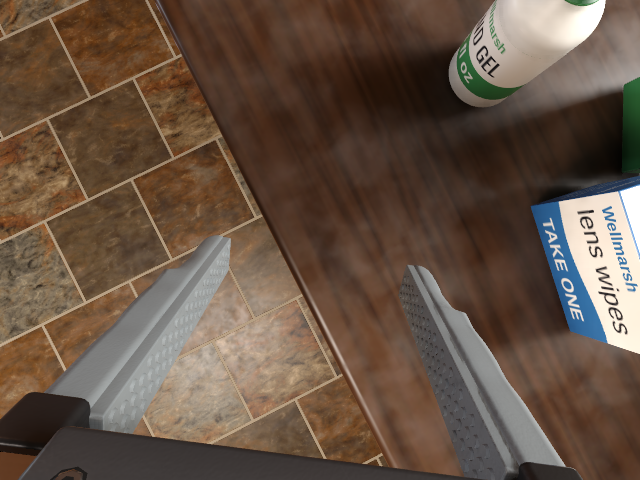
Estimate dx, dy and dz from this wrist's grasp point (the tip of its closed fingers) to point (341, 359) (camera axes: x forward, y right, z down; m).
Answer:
(0.125, 0.019, 0.085)

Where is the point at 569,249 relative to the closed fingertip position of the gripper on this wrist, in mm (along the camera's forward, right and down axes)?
(102, 189, -6)

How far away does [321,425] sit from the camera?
1.359 meters

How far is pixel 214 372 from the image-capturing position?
4.421ft

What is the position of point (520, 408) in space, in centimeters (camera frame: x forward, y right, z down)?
(8.9, 5.0, 4.2)

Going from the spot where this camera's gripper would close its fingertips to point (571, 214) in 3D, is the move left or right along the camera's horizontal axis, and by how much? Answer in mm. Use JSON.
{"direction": "right", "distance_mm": 182}

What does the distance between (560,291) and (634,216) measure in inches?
3.88

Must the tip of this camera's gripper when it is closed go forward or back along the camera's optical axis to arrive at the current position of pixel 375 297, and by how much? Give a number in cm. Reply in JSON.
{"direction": "forward", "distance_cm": 12.6}

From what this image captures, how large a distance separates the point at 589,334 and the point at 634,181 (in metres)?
0.119

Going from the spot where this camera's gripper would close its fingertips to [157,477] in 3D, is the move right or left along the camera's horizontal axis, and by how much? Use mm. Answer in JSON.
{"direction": "left", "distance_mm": 22}

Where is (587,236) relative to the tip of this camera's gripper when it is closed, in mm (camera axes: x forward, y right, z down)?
(81, 187, -15)

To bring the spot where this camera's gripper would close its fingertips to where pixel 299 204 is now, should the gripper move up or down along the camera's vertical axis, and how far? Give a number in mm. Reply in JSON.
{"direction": "up", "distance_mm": 42}

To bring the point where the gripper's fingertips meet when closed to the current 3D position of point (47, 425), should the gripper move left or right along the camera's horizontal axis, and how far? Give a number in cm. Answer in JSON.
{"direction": "left", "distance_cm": 4.7}

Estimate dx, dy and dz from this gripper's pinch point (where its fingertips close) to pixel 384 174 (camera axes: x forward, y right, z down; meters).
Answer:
(0.127, 0.055, -0.067)

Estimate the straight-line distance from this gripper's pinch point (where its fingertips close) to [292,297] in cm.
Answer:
121.6

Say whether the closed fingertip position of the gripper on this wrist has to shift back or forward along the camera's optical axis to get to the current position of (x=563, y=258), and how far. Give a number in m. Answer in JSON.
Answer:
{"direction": "forward", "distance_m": 0.111}

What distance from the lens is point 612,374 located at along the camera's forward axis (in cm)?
30.0

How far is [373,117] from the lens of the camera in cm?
29.5

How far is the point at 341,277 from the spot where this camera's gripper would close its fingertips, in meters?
0.128

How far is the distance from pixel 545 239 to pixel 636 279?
0.077m
